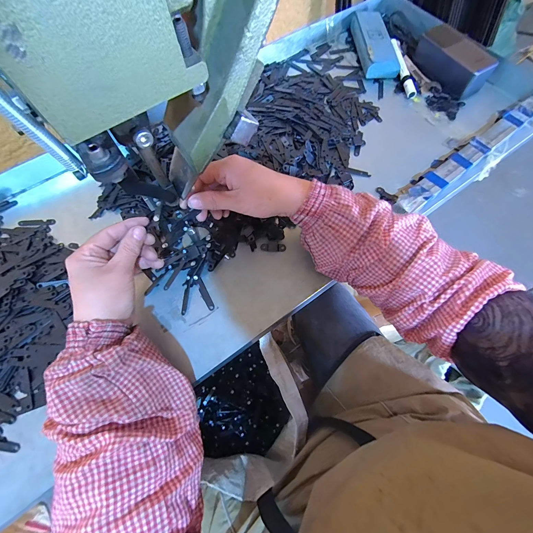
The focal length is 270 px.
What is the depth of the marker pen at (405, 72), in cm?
49.9
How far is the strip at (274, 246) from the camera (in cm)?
38.1
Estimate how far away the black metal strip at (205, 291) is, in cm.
35.6
